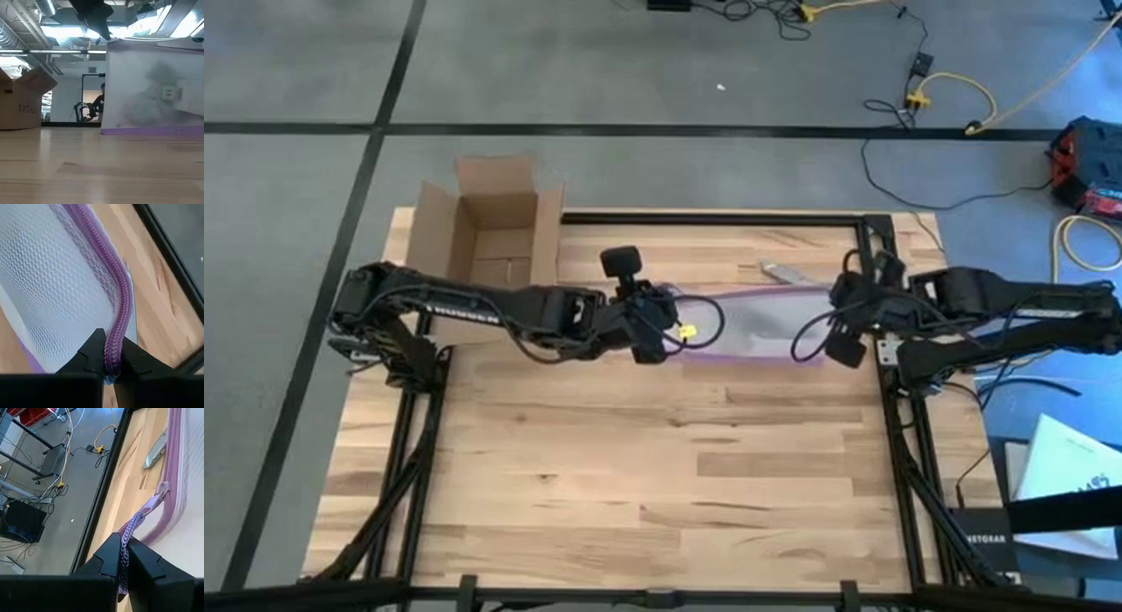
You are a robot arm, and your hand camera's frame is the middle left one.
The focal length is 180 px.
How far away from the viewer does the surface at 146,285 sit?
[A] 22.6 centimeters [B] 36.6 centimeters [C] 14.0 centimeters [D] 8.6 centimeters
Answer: B
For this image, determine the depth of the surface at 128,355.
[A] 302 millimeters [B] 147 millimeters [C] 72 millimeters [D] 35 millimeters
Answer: C
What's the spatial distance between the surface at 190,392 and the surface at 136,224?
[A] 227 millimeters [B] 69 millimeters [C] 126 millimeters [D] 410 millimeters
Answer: D
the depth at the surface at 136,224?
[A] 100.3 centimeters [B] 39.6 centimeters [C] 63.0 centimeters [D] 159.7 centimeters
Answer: B
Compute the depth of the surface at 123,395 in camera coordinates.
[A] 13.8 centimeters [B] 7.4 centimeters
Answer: B
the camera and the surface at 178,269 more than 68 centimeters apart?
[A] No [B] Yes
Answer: A
